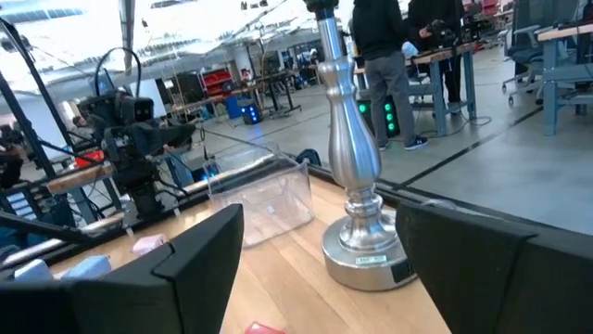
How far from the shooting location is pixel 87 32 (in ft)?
14.161

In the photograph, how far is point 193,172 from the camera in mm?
2573

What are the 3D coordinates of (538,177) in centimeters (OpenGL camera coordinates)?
(165.9, -8.3, -202.9)

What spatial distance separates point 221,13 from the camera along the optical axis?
5052 millimetres

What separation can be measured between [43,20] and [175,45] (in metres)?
1.720

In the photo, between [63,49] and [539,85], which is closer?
[539,85]

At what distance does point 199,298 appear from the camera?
7.0cm

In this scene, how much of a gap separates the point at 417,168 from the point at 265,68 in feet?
12.432

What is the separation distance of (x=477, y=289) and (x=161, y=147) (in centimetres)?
54.5

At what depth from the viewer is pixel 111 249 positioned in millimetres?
625

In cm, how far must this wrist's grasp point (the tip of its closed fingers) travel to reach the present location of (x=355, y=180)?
23.4

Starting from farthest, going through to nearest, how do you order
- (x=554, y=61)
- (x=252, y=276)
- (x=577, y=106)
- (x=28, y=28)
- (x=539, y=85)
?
(x=28, y=28)
(x=539, y=85)
(x=577, y=106)
(x=554, y=61)
(x=252, y=276)

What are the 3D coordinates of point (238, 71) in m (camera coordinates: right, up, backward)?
(-1.043, 1.719, -5.529)

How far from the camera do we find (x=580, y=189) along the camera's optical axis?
5.885ft

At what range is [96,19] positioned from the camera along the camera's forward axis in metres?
4.293

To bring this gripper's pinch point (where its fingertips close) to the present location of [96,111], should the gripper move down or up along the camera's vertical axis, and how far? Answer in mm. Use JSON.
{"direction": "up", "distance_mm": 121}

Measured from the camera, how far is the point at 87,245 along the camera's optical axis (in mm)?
652

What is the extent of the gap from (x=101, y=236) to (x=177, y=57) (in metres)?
5.144

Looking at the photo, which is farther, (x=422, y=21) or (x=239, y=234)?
(x=422, y=21)

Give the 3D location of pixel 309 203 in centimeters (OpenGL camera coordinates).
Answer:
(2.3, -6.4, -51.0)

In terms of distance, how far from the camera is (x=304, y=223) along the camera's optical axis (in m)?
0.517

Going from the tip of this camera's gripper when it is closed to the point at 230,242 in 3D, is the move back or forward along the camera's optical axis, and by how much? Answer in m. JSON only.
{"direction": "back", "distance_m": 0.019}

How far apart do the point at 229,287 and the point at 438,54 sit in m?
3.466

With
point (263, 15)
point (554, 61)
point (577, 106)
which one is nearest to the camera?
point (554, 61)

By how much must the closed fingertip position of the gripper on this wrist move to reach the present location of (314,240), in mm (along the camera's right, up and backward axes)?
(19, -97, -352)

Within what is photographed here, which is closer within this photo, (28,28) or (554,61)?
(554,61)

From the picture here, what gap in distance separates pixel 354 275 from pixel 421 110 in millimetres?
4114
